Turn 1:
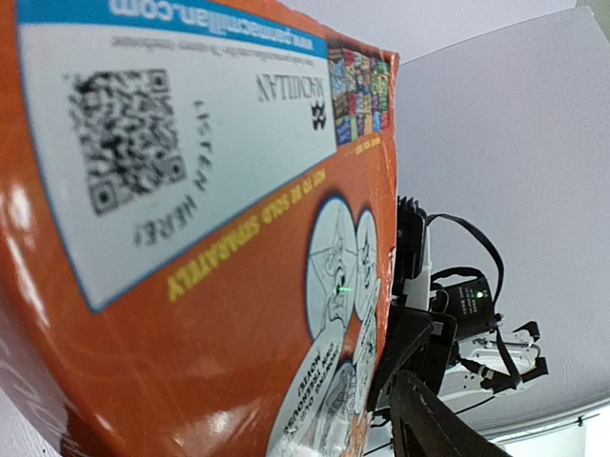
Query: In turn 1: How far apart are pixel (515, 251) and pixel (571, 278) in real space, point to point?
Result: 6.8in
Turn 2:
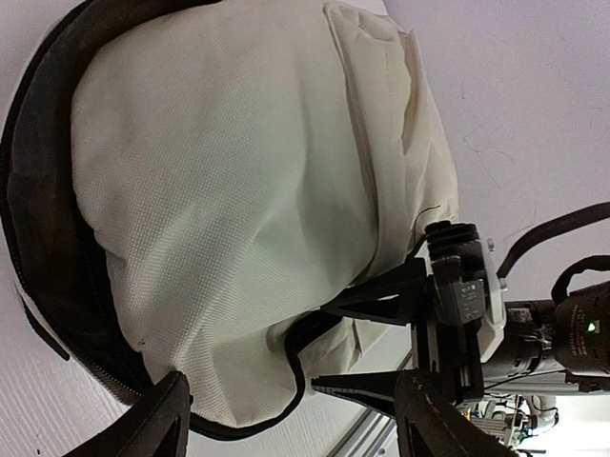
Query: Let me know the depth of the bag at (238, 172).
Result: 5.2in
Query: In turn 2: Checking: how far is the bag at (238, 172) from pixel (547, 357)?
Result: 8.9in
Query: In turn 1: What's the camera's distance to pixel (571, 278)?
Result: 23.5in
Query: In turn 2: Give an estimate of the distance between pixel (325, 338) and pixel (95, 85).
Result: 9.2in
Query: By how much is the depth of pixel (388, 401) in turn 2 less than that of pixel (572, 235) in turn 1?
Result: 16.4in
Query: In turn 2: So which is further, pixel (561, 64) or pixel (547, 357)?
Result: Pixel (561, 64)
